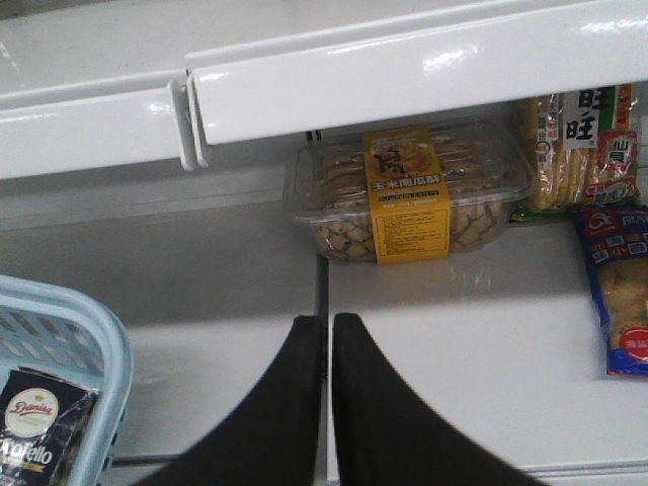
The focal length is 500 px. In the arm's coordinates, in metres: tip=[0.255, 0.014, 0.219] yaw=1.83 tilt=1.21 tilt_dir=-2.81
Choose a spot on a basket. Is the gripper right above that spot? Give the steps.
Basket: pixel (57, 331)
Where the gripper would land: below the image
Error right in the image ~ -0.207 m
Error up in the image ~ 0.138 m
Image right, in the arm's axes = (cos(yaw), sin(yaw)) = (cos(1.83), sin(1.83)) = (-0.256, 0.967)
Image up, in the arm's axes = (-sin(yaw), cos(yaw)) = (-0.967, -0.256)
Move = error right * image right + error up * image up = -0.207 * (-0.256, 0.967) + 0.138 * (-0.967, -0.256) = (-0.080, -0.235) m
Target = tip + move = (0.255, 0.014) + (-0.080, -0.235) = (0.175, -0.221) m
Distance to move = sqrt((-0.080)**2 + (-0.235)**2) = 0.248 m
Lined up (within 0.02 m)? 0.248 >= 0.02, so no
